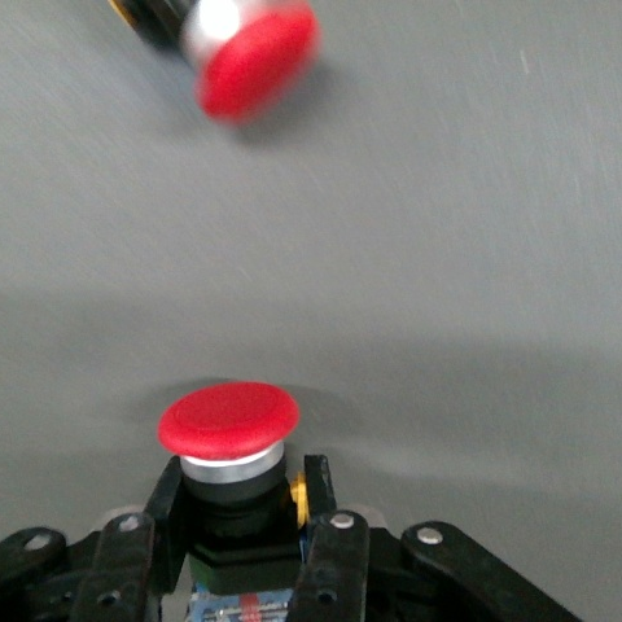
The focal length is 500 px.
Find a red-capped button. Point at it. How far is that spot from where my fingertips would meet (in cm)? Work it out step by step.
Where the fingertips would meet: pixel (249, 506), depth ~ 16.4 cm
Red-capped button: pixel (232, 420), depth ~ 13.7 cm
Ahead = object depth - fingertip depth = 13.7 - 16.4 = -2.7 cm
Right of the fingertips ~ -0.3 cm
Down from the fingertips ~ -3.4 cm
Distance = sqrt(ahead**2 + right**2 + down**2) = sqrt((-2.7)**2 + (-0.3)**2 + (-3.4)**2) = 4.4 cm
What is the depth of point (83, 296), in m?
0.156
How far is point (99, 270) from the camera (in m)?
0.155
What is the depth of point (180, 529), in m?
0.136
